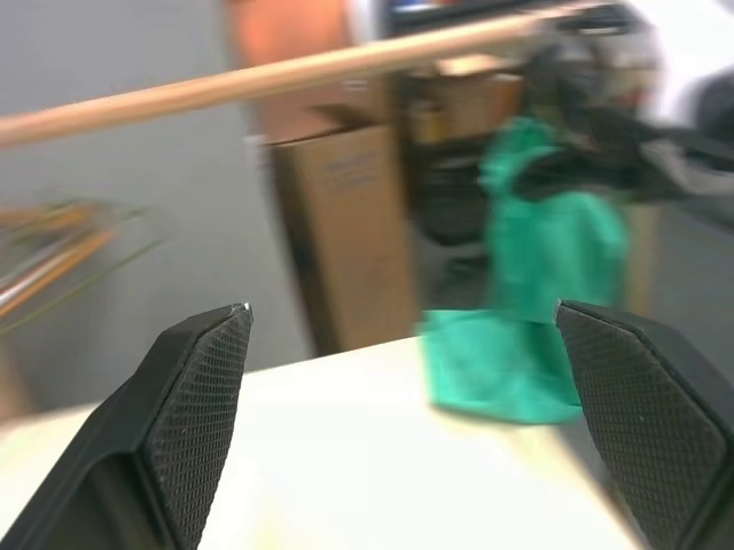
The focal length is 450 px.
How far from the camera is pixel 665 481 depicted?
68mm

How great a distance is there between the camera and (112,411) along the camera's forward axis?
0.205 feet

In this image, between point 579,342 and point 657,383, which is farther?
point 579,342

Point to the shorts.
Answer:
(528, 322)

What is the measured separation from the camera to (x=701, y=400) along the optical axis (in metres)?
0.06

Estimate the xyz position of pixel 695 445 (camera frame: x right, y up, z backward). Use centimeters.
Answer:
(4.6, -2.4, -6.3)

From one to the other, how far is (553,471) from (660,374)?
30.6 centimetres

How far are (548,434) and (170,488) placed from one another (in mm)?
360

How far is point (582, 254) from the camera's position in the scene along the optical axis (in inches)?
14.54

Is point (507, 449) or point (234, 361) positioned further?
point (507, 449)

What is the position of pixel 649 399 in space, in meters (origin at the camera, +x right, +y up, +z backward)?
(0.045, -0.019, -0.072)

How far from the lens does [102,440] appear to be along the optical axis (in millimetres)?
58

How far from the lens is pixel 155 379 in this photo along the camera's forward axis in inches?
2.66

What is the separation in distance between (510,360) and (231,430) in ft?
1.31

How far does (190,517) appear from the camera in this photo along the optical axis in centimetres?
6.9

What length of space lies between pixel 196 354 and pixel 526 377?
397 millimetres

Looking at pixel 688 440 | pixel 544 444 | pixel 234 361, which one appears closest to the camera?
pixel 688 440

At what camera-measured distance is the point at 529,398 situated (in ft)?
1.29
